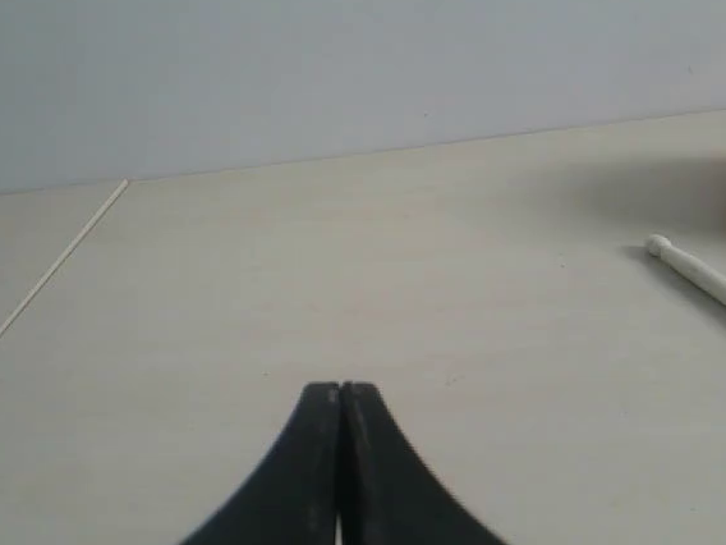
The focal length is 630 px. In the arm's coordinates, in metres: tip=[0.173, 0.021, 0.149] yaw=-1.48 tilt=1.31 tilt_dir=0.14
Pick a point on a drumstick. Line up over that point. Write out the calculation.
Drumstick: at (718, 285)
Where the gripper would land: below the image
Error right in the image: about 0.208 m
Error up in the image: about 0.241 m
Image right, in the arm's axes = (cos(yaw), sin(yaw)) = (cos(-1.48), sin(-1.48)) = (0.091, -0.996)
Image up, in the arm's axes = (-sin(yaw), cos(yaw)) = (0.996, 0.091)
Move = error right * image right + error up * image up = 0.208 * (0.091, -0.996) + 0.241 * (0.996, 0.091) = (0.259, -0.185) m
New position = tip + move = (0.173, 0.021) + (0.259, -0.185) = (0.432, -0.164) m
Length of the move = sqrt(0.259^2 + (-0.185)^2) = 0.318 m
Lined up to begin with (within 0.02 m)? 0.318 >= 0.02, so no
